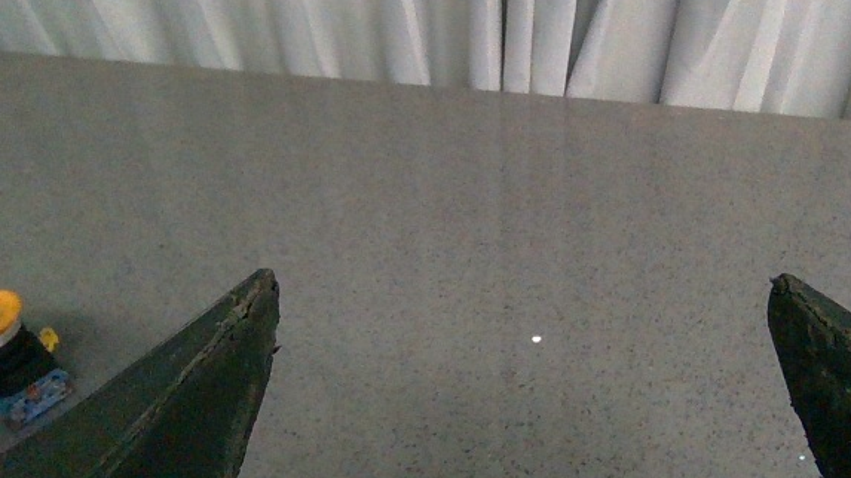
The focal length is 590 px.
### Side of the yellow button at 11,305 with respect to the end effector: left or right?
Left.

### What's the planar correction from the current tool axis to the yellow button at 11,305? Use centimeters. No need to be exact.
Left: 27 cm, down: 17 cm.

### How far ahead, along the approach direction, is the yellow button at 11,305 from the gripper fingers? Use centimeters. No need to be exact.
17 cm.

